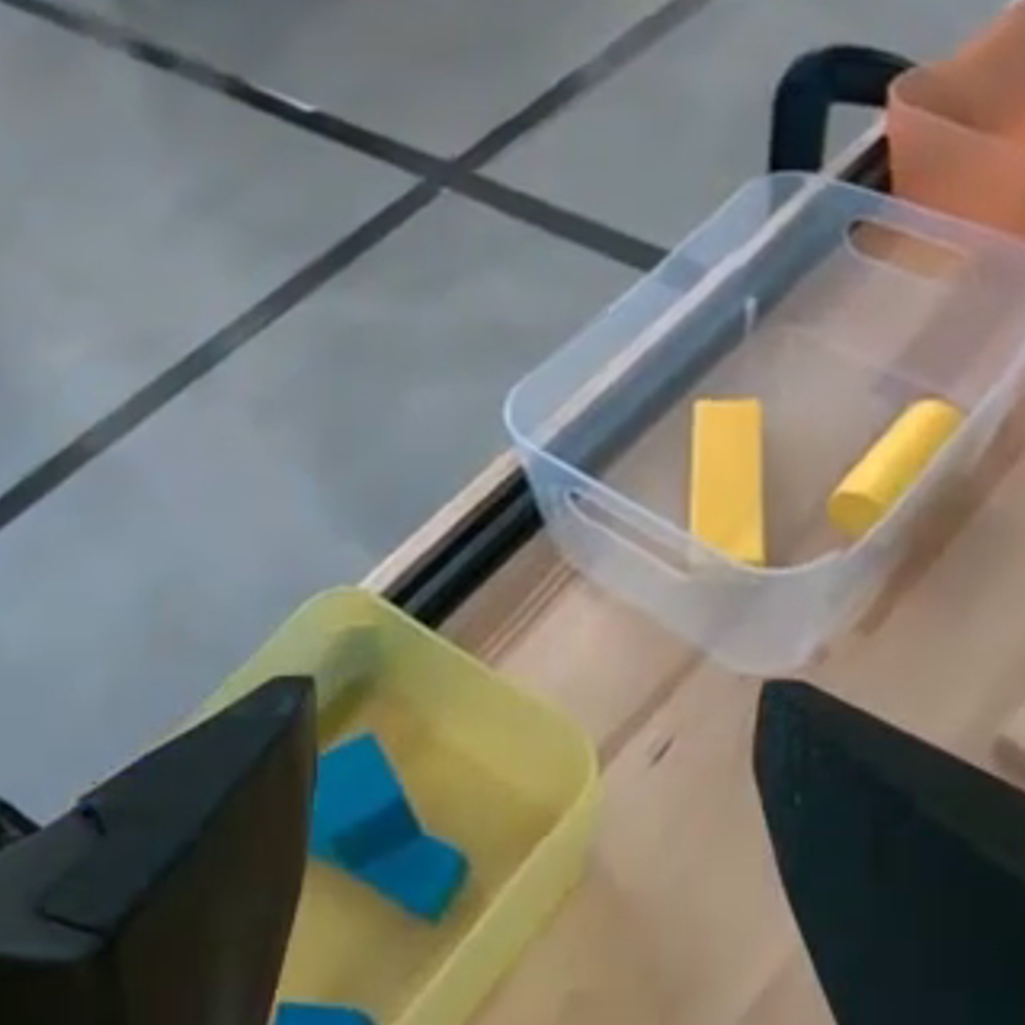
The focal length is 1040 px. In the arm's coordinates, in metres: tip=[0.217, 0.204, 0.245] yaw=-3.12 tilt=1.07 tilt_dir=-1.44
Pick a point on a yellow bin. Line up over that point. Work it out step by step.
Yellow bin: at (520, 735)
Going straight down, the gripper lands: below the image
Offset right in the image ≈ -0.033 m
Offset up in the image ≈ 0.130 m
Image right, in the arm's axes = (cos(yaw), sin(yaw)) = (cos(-3.12), sin(-3.12)) = (-1.000, -0.022)
Image up, in the arm's axes = (-sin(yaw), cos(yaw)) = (0.022, -1.000)
Move = offset right * image right + offset up * image up = -0.033 * (-1.000, -0.022) + 0.130 * (0.022, -1.000) = (0.036, -0.129) m
Target = tip + move = (0.217, 0.204) + (0.036, -0.129) = (0.253, 0.075) m
Length of the move = sqrt(0.036^2 + (-0.129)^2) = 0.134 m
Lined up to begin with (within 0.02 m)? 0.134 >= 0.02, so no
